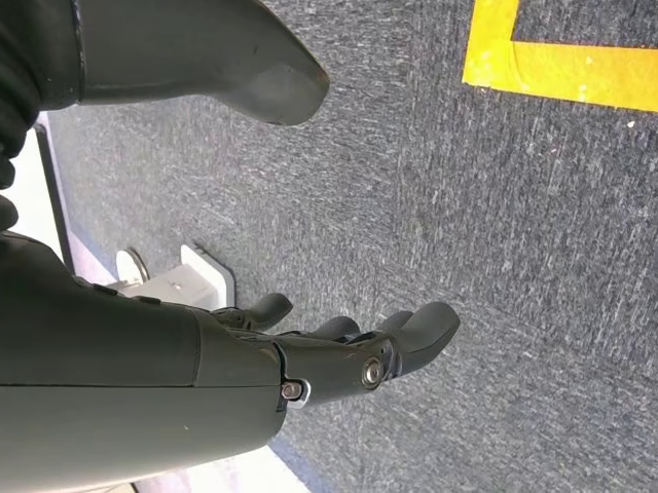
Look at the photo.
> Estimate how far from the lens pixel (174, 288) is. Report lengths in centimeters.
approx. 141.3 cm
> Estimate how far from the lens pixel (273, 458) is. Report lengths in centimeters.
approx. 146.0 cm
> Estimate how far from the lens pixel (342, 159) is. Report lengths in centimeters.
approx. 89.4 cm
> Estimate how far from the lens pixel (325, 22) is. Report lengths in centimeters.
approx. 83.3 cm
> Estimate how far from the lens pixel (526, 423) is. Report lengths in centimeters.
approx. 73.1 cm
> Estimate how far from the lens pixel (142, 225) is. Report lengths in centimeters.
approx. 186.3 cm
